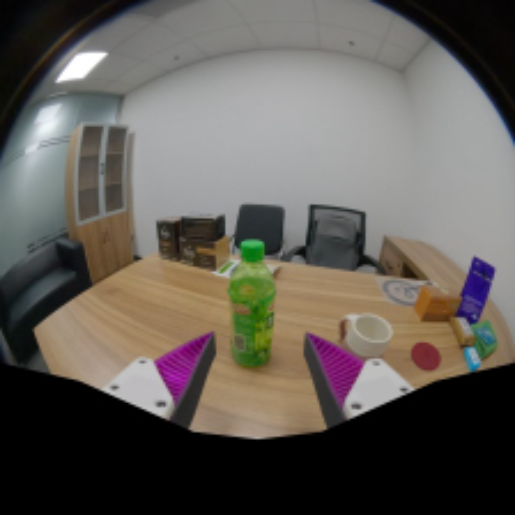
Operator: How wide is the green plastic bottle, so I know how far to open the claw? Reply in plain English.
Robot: About 5.6 cm across.
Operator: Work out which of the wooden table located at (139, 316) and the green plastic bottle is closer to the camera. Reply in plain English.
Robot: Should be the green plastic bottle.
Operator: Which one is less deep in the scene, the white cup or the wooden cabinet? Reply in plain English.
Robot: The white cup is closer.
